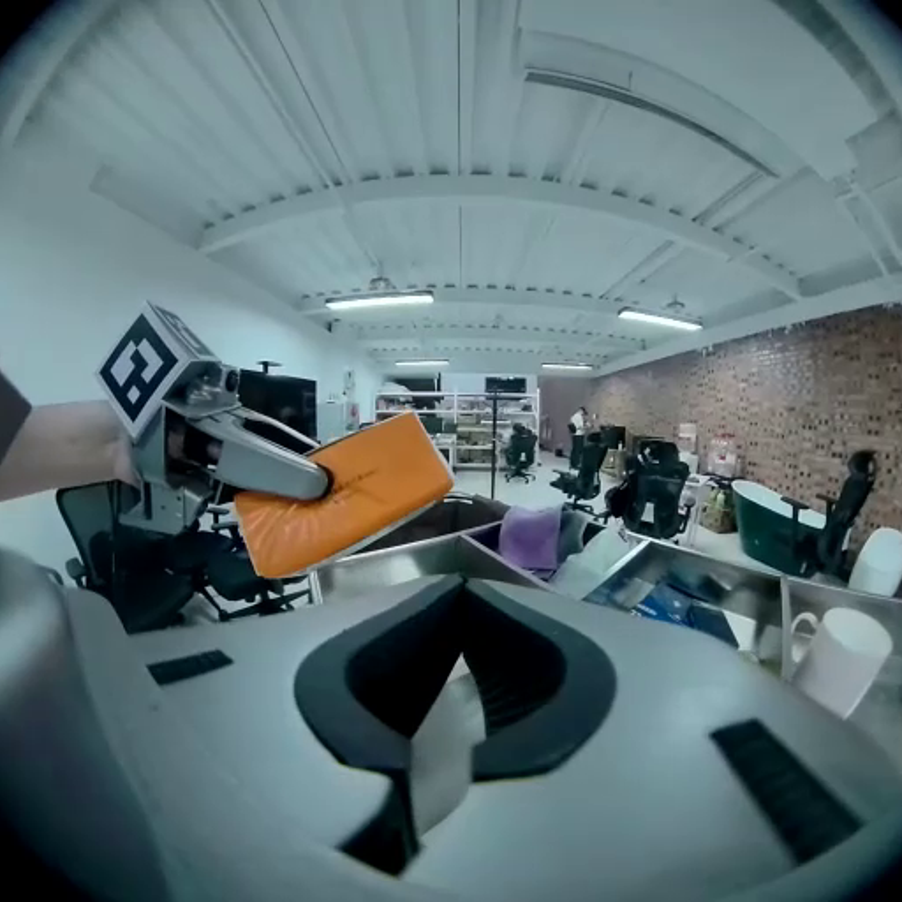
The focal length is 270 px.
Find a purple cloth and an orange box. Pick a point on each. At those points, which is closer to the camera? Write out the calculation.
Purple cloth: at (529, 534), depth ≈ 40.1 cm
Orange box: at (388, 471), depth ≈ 18.8 cm
Compare the depths: 18.8 < 40.1
Answer: orange box
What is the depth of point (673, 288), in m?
2.357
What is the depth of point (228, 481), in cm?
13.8
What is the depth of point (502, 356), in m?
4.594
